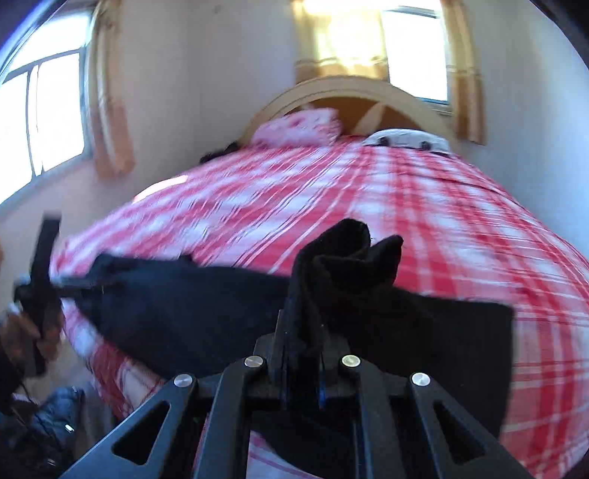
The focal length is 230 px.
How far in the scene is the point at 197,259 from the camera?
35.7cm

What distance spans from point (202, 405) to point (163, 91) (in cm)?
231.8

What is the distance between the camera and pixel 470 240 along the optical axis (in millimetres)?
325

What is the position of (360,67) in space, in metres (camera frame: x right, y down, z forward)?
(0.500, -1.349, 1.363)

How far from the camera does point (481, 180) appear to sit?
69.5 centimetres

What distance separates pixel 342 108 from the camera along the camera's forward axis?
5.069ft

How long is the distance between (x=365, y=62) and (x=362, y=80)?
191mm

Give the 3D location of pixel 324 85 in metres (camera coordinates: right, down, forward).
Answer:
(0.227, -1.202, 1.495)

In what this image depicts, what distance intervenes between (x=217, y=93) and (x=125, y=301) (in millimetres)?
2240

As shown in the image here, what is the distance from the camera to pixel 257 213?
49.7cm

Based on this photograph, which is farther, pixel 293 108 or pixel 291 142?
pixel 293 108

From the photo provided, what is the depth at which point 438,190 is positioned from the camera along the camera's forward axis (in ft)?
1.885

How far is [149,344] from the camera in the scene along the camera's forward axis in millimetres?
184

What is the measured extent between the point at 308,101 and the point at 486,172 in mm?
1559

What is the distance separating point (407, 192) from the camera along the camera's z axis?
1.837ft

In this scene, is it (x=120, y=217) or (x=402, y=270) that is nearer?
(x=402, y=270)

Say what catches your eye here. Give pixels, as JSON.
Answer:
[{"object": "pants", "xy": [344, 255]}]

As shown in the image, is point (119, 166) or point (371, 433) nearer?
point (371, 433)
